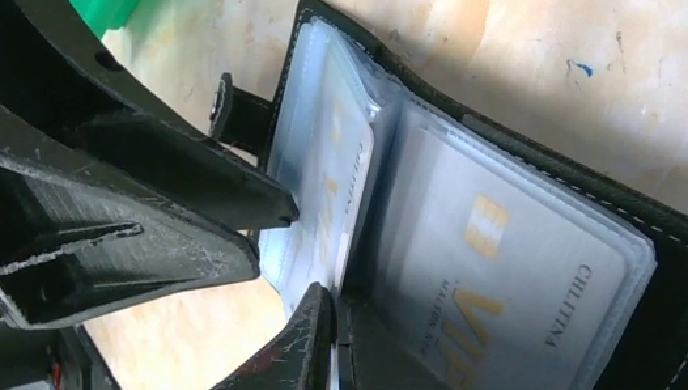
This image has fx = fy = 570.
**Question:** Check whether the distance from the camera to the spot at (268, 234) is below 9.4 centimetres.
**Answer:** No.

**Question:** How long would a straight line from the spot at (259, 380) to the spot at (559, 84) be?
**Answer:** 8.8 centimetres.

**Question:** Is the distance from the camera to the spot at (259, 380) smaller than the distance from the camera to the spot at (84, 210)?
**Answer:** Yes.

**Question:** Distance from camera: which is greater, the spot at (559, 84) or the spot at (250, 309)?
**Answer:** The spot at (250, 309).

**Question:** How far away does the spot at (585, 194) sit from the point where this was shot?
**Answer:** 10.2 centimetres.

**Question:** What distance separates the spot at (105, 340) from the camera?
**Answer:** 42.9 centimetres.

**Question:** What's the straight distance from the spot at (268, 234) over to the spot at (84, 210)?
**Answer:** 6.3 centimetres.

